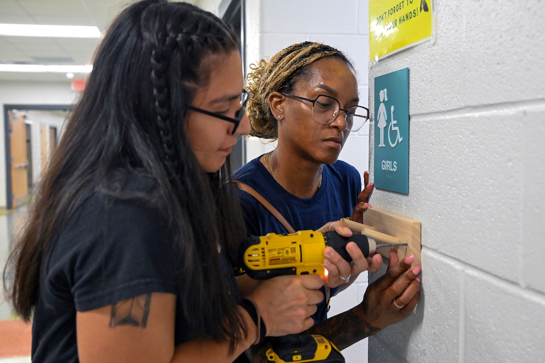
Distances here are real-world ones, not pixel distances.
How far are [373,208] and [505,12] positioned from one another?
2.13 ft

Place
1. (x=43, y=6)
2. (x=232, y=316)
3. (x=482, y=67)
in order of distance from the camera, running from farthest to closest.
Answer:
(x=43, y=6), (x=232, y=316), (x=482, y=67)

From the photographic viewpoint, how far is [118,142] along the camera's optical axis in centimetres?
81

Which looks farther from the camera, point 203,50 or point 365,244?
point 365,244

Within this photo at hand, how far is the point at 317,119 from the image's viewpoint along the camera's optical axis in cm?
142

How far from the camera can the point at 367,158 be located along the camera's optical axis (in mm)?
2396

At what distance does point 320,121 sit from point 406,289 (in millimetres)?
621

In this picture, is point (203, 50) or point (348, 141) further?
point (348, 141)

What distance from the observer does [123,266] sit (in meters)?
0.72

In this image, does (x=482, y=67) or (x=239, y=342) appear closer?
(x=482, y=67)

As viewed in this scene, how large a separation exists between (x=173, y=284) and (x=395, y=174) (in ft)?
2.02

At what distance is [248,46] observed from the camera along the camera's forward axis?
252cm

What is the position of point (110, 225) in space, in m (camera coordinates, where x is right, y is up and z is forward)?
(-0.27, -0.07, 0.73)

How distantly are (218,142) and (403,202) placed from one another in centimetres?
48

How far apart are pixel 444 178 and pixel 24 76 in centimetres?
1079

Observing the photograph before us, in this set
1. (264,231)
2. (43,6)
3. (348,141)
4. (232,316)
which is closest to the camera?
(232,316)

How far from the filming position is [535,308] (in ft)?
2.12

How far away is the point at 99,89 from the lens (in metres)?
0.87

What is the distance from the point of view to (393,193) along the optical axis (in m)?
1.12

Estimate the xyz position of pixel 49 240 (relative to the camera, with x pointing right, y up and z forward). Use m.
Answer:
(-0.41, -0.11, 0.80)

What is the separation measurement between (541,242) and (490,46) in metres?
0.33

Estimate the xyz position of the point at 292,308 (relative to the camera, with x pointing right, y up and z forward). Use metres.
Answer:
(0.05, -0.30, 1.03)

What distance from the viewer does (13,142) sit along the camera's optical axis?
38.0ft
